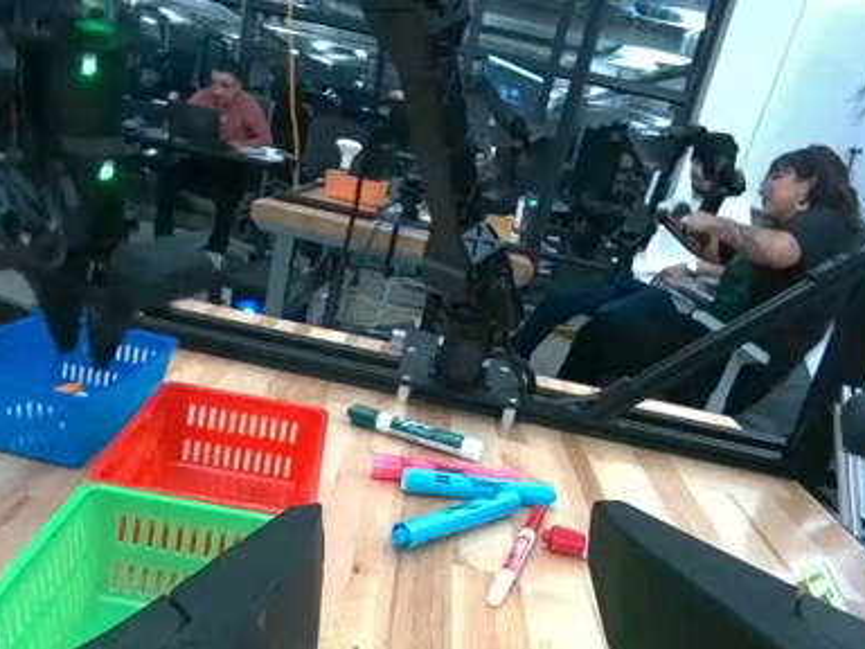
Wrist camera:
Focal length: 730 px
- measured fingertip distance to the blue marker at (465, 517) (centimetres): 39.2
- fingers to the pink marker at (523, 544) forward along the approach axis (centimetres): 33.4
- the red basket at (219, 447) distance from fingertips (centimetres): 42.2
- fingertip-to-pink marker at (523, 544) lateral offset (centimetres): right by 7.4
